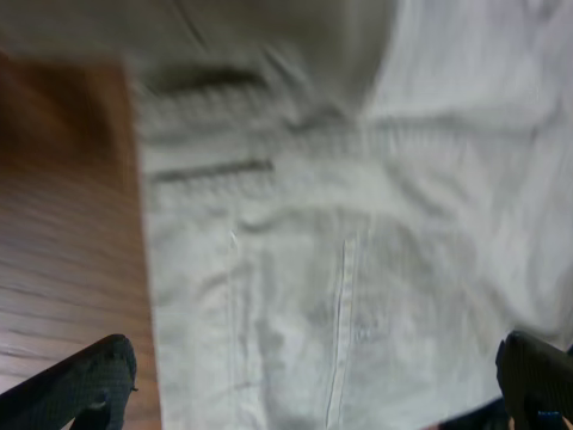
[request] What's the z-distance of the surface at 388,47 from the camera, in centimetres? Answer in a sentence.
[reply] The z-distance from the camera to the surface at 388,47 is 20.1 cm.
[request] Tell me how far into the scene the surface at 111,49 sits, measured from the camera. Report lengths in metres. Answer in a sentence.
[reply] Along the camera's viewing axis, the surface at 111,49 is 0.131 m out.
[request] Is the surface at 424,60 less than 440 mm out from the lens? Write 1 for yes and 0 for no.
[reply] 1
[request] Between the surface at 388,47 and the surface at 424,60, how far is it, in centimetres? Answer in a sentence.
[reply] The estimated distance from the surface at 388,47 to the surface at 424,60 is 3.3 cm.
